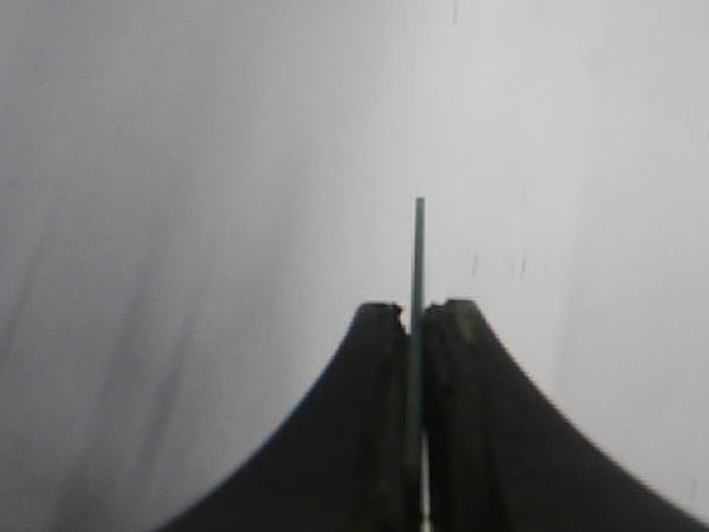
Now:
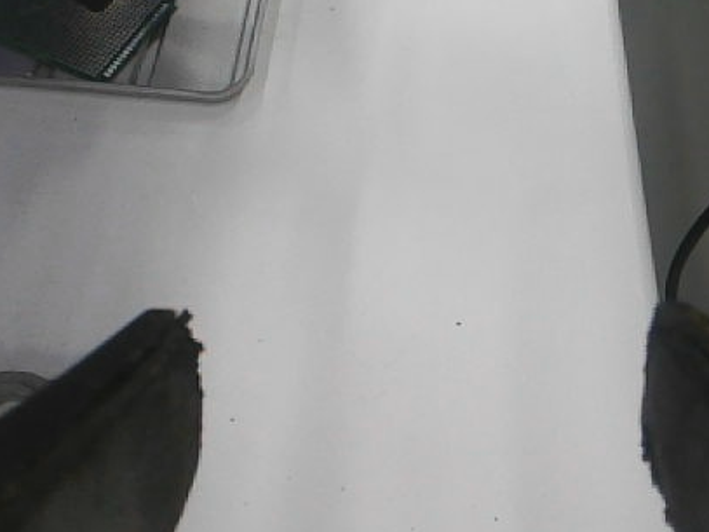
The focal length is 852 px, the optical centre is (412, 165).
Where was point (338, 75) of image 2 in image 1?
out of view
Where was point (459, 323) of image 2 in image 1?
out of view
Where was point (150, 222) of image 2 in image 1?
out of view
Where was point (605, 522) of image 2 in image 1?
out of view
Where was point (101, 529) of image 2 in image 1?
on the gripper
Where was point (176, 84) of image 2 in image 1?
out of view
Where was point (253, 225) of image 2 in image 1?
out of view
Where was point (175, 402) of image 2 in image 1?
on the gripper
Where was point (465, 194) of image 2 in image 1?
out of view
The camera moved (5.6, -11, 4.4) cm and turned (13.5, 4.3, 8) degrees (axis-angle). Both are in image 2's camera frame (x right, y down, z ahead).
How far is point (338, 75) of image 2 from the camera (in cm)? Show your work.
In image 1: out of view, so can't triangulate
Depth by eye ≈ 40.9 cm
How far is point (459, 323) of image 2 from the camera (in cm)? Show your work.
In image 1: out of view, so can't triangulate
Depth by eye ≈ 34.3 cm
